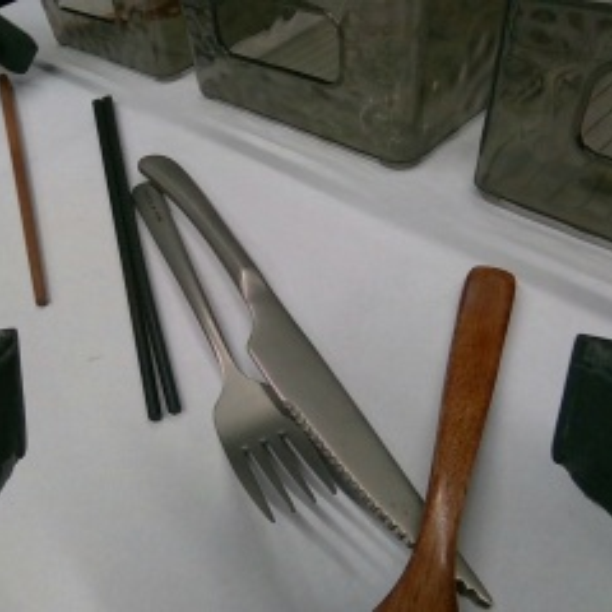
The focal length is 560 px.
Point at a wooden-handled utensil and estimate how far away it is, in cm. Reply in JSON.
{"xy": [455, 437], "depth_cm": 15.1}
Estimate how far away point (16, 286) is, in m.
0.24
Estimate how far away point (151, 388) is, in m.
0.19
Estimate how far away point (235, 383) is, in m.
0.18
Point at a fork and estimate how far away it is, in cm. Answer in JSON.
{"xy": [263, 439], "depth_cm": 16.6}
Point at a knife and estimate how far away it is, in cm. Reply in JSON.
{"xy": [320, 406], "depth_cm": 16.8}
